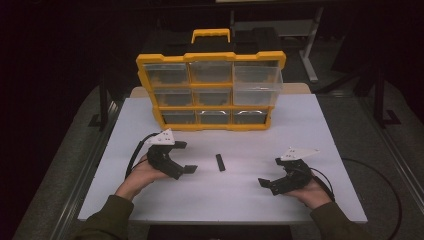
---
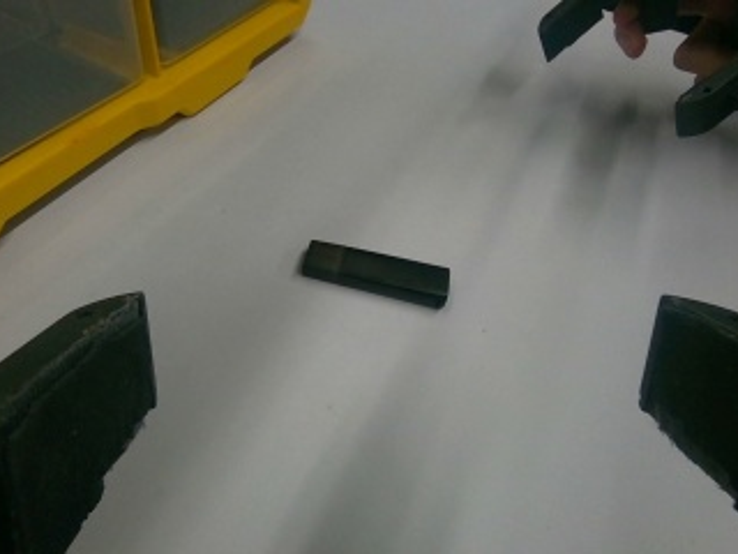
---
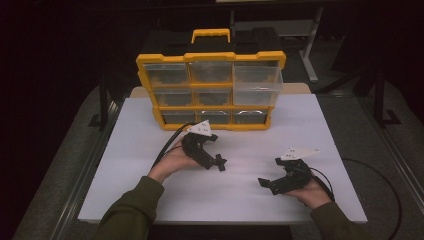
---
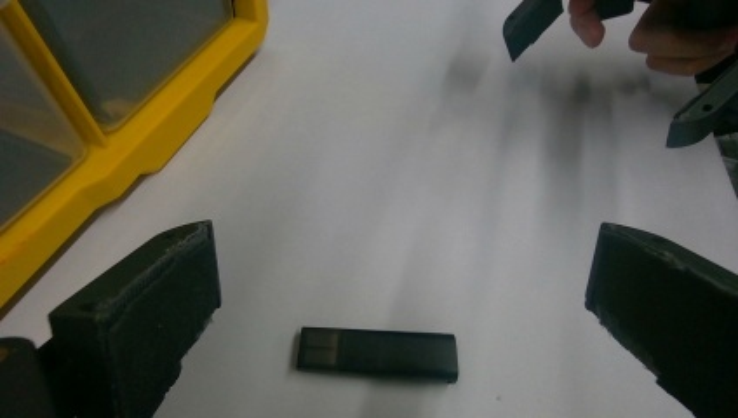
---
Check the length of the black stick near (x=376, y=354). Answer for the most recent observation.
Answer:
0.06 m.
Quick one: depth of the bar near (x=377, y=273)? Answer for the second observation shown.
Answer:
Somewhere near 0.21 m.
